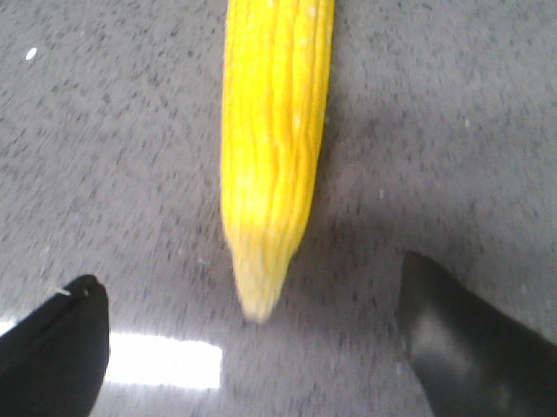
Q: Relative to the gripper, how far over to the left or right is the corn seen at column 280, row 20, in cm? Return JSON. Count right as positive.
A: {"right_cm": 1.0}
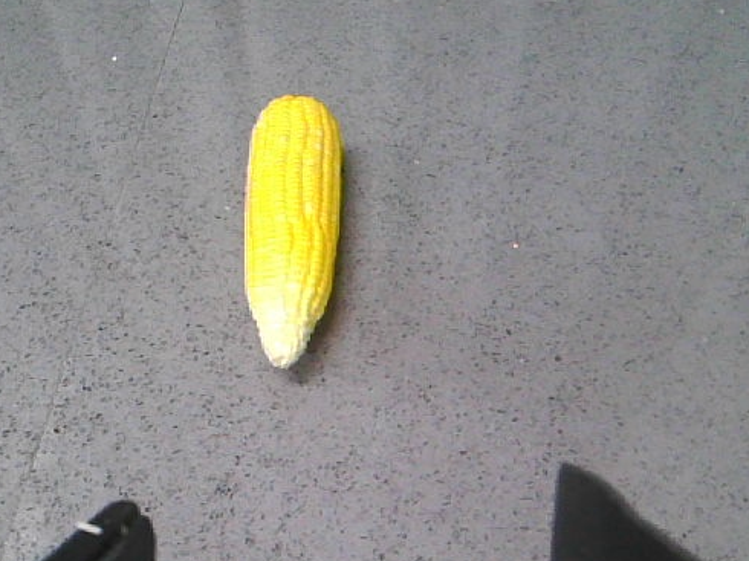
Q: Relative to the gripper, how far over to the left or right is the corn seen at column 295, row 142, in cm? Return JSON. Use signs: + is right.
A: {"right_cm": -3.1}
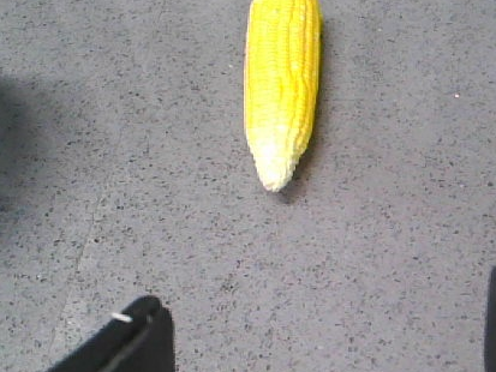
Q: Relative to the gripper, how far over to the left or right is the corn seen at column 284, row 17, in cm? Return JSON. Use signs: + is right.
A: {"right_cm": -3.1}
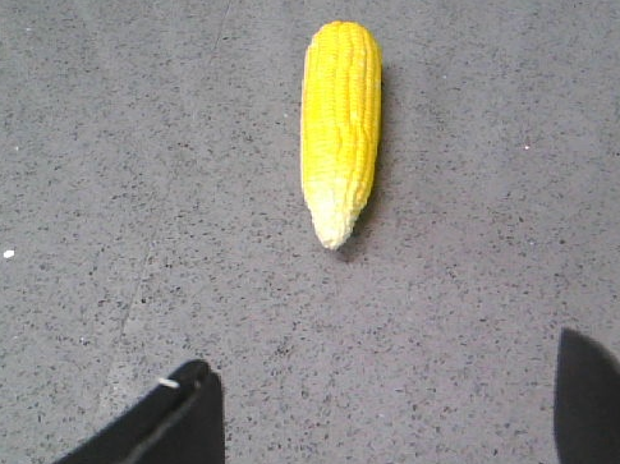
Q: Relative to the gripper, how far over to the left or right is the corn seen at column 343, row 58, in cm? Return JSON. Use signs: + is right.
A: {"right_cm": -2.9}
